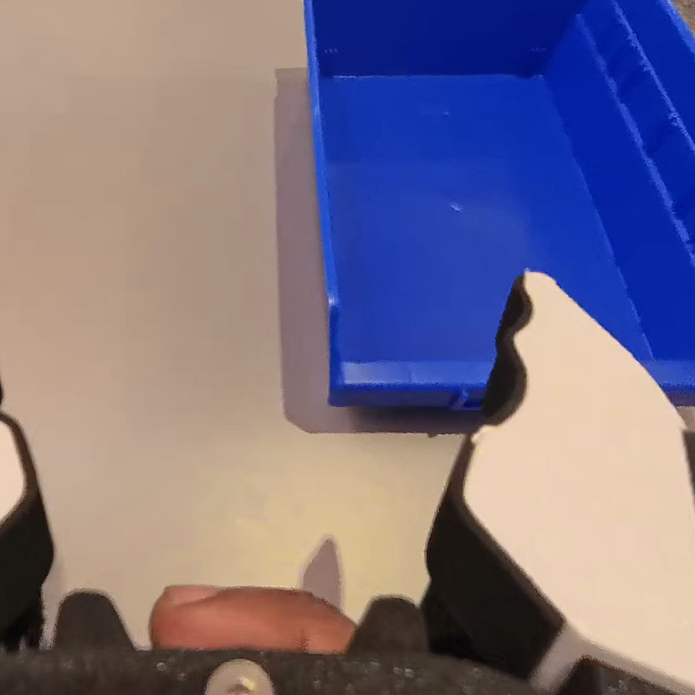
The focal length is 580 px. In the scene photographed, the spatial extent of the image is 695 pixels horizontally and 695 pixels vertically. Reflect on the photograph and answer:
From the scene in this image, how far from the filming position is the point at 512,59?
460 millimetres

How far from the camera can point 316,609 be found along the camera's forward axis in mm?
226

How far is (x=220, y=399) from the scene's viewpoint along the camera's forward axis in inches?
12.64

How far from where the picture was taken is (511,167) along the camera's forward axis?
1.406ft

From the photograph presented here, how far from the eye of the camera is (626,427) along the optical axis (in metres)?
0.092

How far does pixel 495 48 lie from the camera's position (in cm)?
45.0

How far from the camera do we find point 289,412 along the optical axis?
32.5 centimetres

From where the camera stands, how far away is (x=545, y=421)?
0.296 ft

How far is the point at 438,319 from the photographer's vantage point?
0.364 metres
